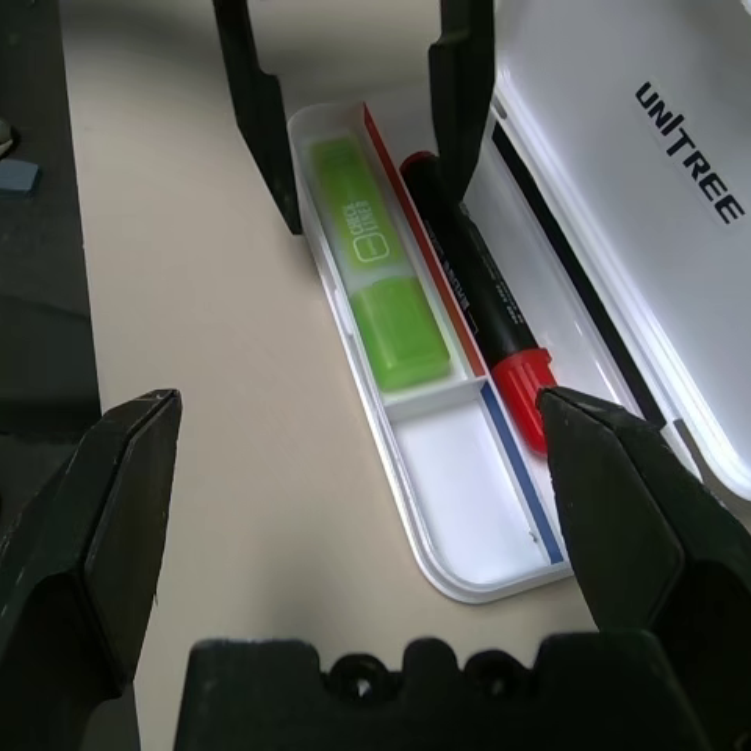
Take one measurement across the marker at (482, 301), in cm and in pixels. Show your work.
Physical size: about 1.7 cm
Edge pixels: (463, 311), (508, 290)
Apparent size = sqrt((508 - 463)^2 + (311 - 290)^2) = 50 px
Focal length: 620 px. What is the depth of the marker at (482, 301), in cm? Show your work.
Distance from the camera = focal length * physical size / apparent size = 620 * 1.7 / 50 = 21.1 cm
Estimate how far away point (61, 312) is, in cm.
45.2
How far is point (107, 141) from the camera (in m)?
0.266
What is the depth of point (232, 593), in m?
0.184
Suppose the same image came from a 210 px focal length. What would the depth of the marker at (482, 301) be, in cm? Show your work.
Distance from the camera = focal length * physical size / apparent size = 210 * 1.7 / 50 = 7.1 cm
